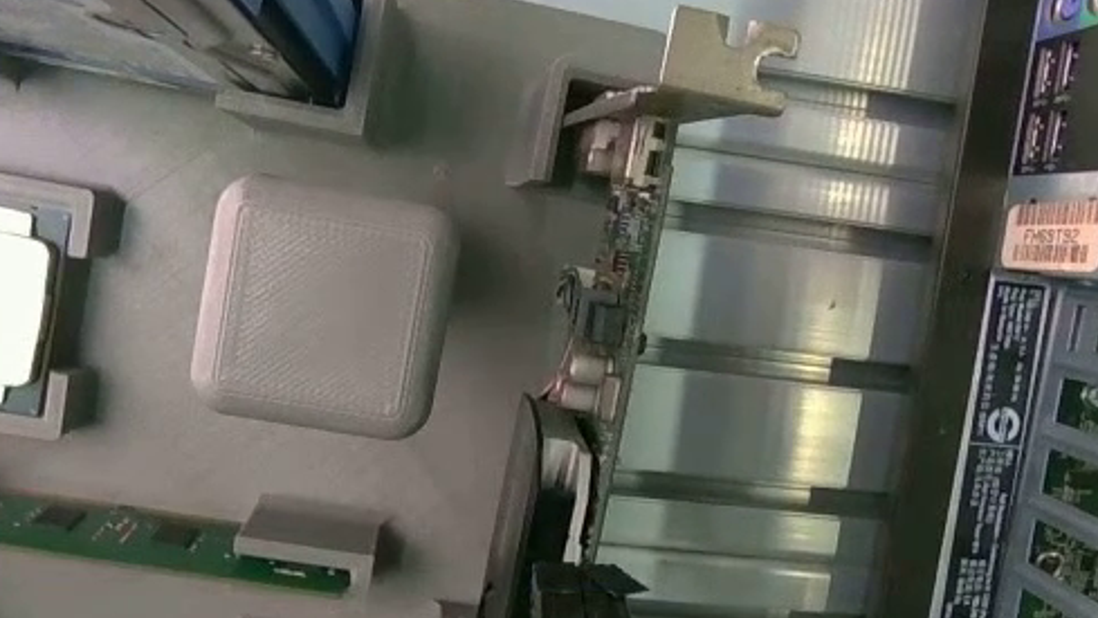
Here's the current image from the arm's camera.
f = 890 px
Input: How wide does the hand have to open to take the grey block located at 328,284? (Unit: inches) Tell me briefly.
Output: About 1.1 inches, judging by the image.
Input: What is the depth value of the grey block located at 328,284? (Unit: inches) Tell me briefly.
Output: Maybe 4.1 inches.
